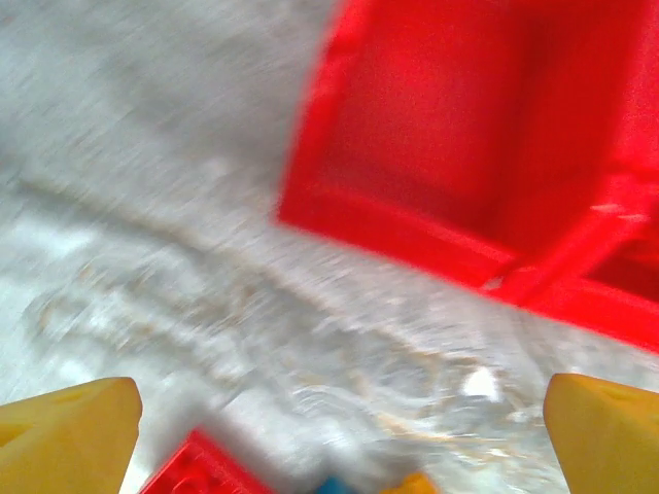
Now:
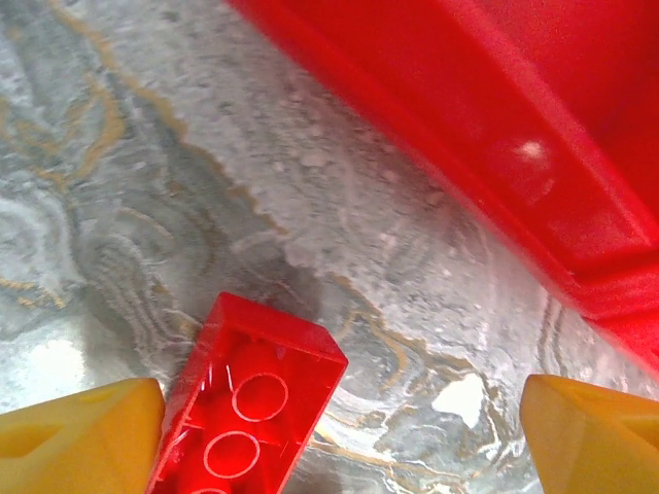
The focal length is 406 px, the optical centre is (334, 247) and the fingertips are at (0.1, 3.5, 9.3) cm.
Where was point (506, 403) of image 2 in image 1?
[514, 381]
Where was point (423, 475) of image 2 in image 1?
[478, 444]
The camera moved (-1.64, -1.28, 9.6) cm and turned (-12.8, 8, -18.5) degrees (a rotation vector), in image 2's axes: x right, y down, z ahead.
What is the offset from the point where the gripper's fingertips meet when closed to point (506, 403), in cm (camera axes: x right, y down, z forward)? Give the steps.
In image 1: (514, 381)
Lens distortion: small
Corrected for the turn = (514, 381) rotated by (12.8, -8, 18.5) degrees = (410, 320)
Disparity in x = 410 - 506 = -96 px
Pixels from centre = 410 - 334 = 76 px
Depth = (focal length × move right - pixels from centre × move ahead) / disparity = (406 × (-1.64) - 76 × 9.6) / (-96) = (-665.84 - 729.6) / (-96) = -1395.44 / (-96) = 14.5 cm
Right of the camera = (x - centre x) × depth / focal length = (506 - 334) × 14.5 / 406 = 6.1 cm
Down from the camera = (y - centre y) × depth / focal length = (403 - 247) × 14.5 / 406 = 5.6 cm
From the fingertips = (right, down, depth) - fingertips = (6.1, 5.6, 14.5) - (0.1, 3.5, 9.3) = (6.0, 2.1, 5.2) cm
Would closing now pinch that exact spot? no
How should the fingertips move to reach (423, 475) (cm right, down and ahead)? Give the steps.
In image 1: (478, 444)
Lens distortion: small
Corrected for the turn = (478, 444) rotated by (12.8, -8, 18.5) degrees = (361, 361)
Disparity in y = 361 - 475 = -114 px
Pixels from centre = 361 - 247 = 114 px
Depth = (focal length × move down - pixels from centre × move ahead) / disparity = (406 × (-1.28) - 114 × 9.6) / (-114) = (-519.68 - 1094.4) / (-114) = -1614.08 / (-114) = 14.2 cm
Right of the camera = (x - centre x) × depth / focal length = (423 - 334) × 14.2 / 406 = 3.1 cm
Down from the camera = (y - centre y) × depth / focal length = (475 - 247) × 14.2 / 406 = 8.0 cm
From the fingertips = (right, down, depth) - fingertips = (3.1, 8.0, 14.2) - (0.1, 3.5, 9.3) = (3.0, 4.5, 4.9) cm
Would closing now pinch that exact spot? no
